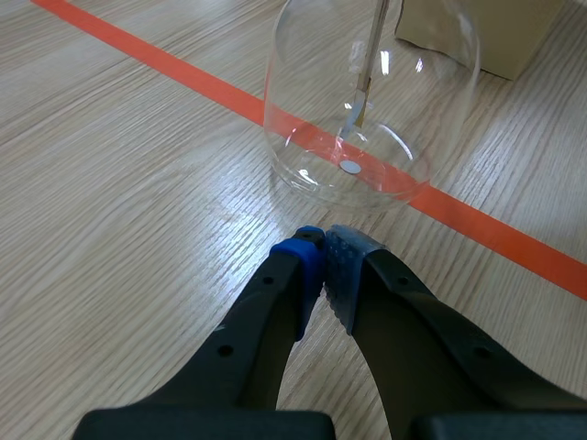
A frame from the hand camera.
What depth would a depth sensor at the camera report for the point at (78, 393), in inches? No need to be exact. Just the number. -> 5
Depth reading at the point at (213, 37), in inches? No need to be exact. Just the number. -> 11
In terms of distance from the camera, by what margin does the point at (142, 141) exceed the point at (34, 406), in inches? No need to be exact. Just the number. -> 3
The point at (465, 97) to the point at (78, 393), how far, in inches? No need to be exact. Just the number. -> 11
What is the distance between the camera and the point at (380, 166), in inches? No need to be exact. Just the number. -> 8
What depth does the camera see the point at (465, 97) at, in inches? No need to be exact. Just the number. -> 10
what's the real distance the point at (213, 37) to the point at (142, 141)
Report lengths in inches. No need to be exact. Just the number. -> 5
